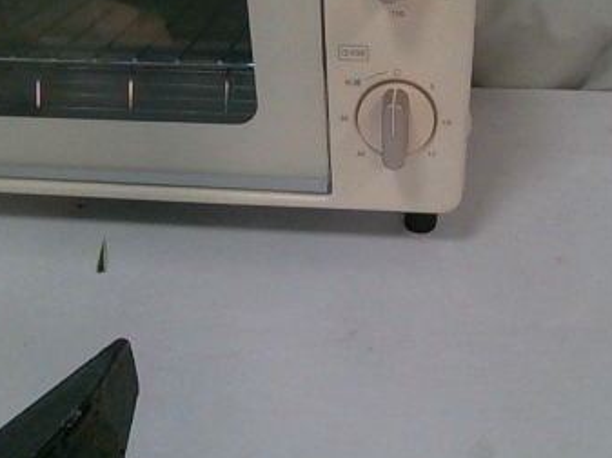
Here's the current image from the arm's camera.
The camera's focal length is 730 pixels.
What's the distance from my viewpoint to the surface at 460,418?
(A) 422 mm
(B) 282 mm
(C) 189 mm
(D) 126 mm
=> B
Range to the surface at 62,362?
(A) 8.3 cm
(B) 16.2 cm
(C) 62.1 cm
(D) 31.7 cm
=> D
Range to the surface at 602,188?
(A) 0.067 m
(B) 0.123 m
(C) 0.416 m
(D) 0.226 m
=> C
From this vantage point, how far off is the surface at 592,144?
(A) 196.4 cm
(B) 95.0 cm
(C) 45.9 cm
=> C
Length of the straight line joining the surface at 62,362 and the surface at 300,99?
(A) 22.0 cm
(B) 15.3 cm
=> B
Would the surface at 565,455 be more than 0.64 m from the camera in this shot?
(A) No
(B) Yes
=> A
